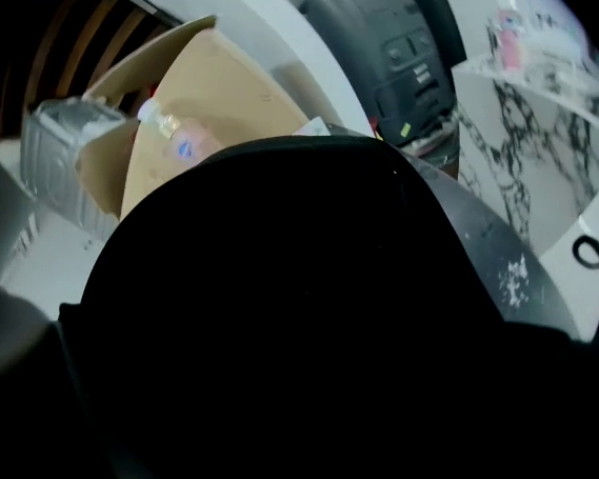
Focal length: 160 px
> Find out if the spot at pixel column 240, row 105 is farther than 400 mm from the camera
no
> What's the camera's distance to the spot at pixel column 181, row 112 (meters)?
around 0.190 m
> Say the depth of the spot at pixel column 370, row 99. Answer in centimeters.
around 52.8 cm
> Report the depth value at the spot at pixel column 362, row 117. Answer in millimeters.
around 472 mm
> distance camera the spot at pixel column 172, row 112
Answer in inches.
around 6.8 in
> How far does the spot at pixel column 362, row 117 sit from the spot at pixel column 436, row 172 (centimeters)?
around 54.8 cm
